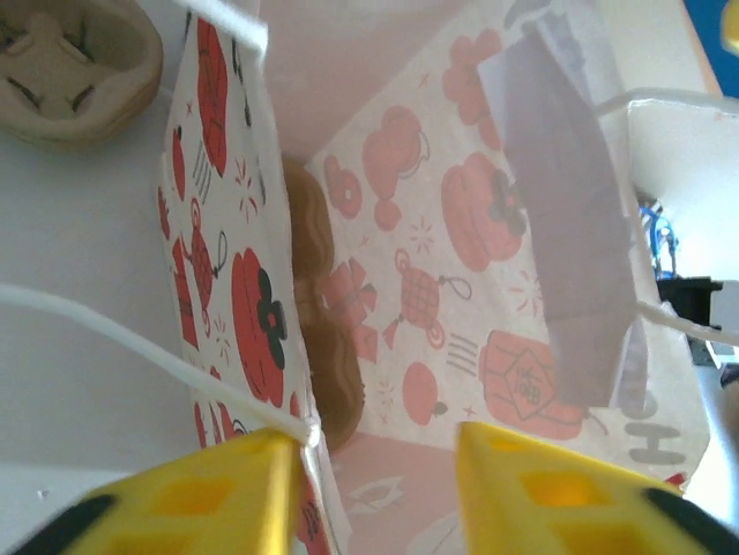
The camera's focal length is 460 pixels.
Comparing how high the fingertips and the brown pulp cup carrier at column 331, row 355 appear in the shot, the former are lower.
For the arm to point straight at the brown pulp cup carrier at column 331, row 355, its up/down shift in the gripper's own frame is 122 millimetres down.
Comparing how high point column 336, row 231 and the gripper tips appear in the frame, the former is higher.
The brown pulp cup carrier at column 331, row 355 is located 239 millimetres from the end effector's fingertips.
